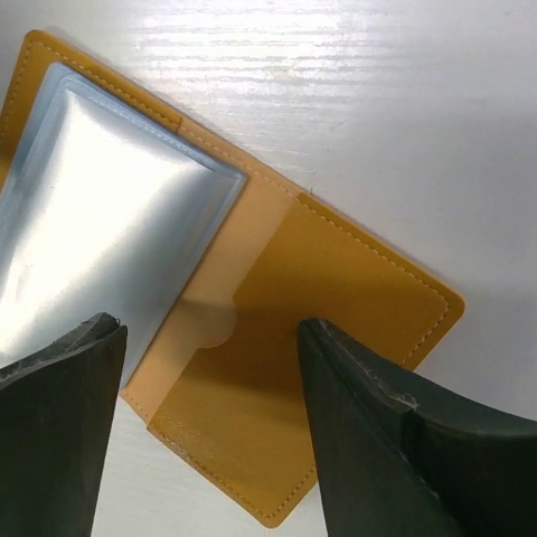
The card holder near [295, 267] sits 3.4 cm from the gripper's fingertips.
